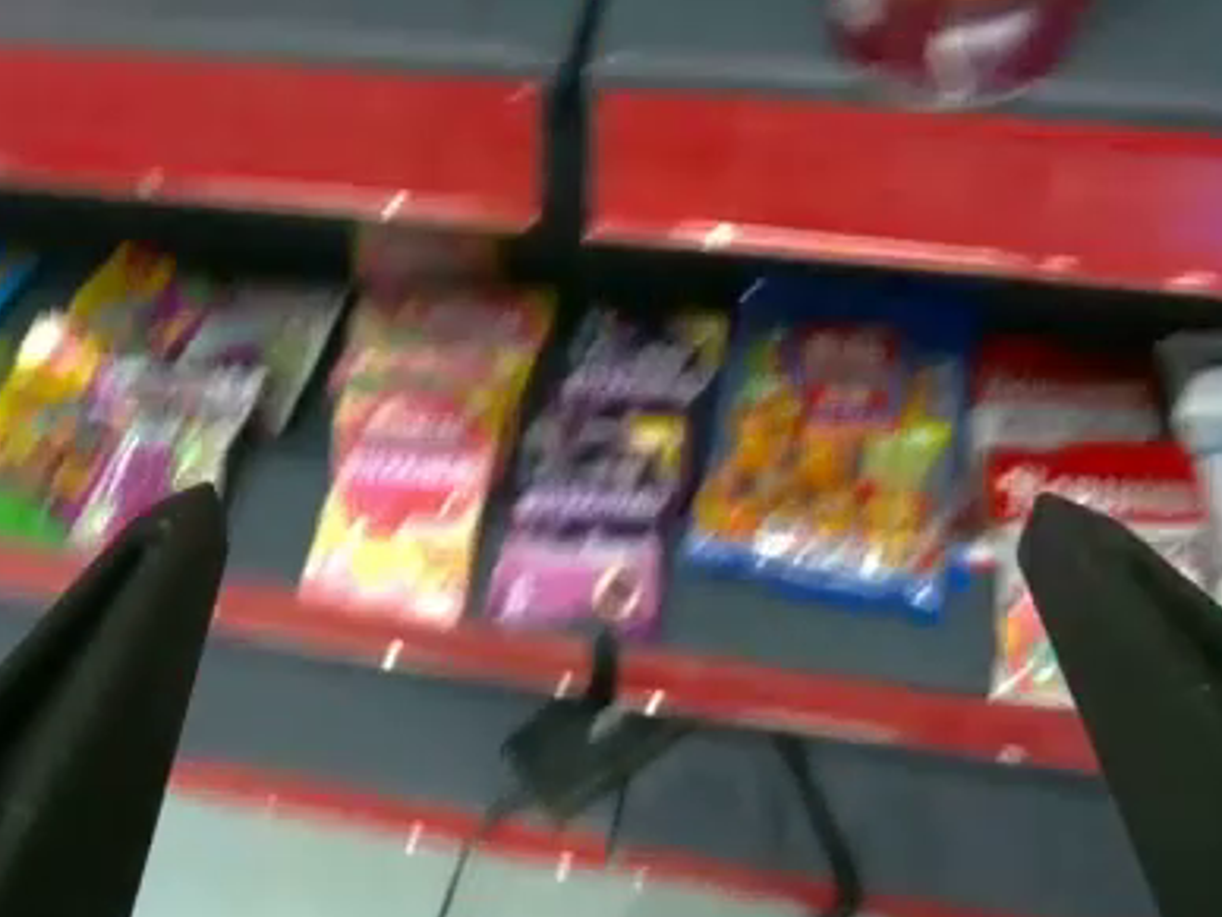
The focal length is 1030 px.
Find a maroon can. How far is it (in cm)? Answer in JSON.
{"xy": [955, 45], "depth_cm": 25.8}
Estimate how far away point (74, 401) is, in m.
0.776
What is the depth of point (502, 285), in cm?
78.6
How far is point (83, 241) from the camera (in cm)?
86.8
